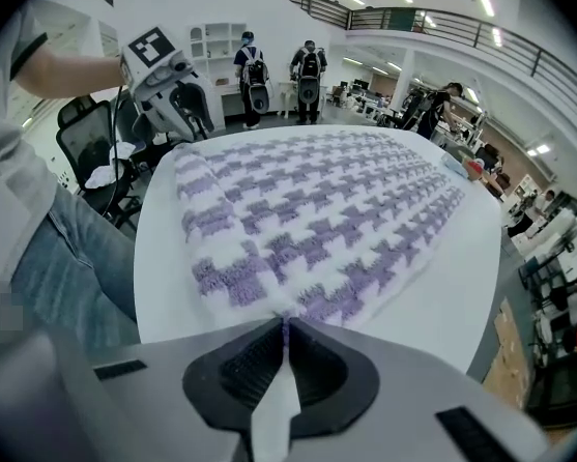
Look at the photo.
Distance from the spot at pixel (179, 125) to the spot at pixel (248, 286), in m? 0.271 metres
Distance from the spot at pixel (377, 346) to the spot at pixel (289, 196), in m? 0.172 metres
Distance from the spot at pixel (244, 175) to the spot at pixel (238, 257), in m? 0.138 metres
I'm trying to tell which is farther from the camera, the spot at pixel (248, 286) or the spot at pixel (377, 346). The spot at pixel (248, 286)
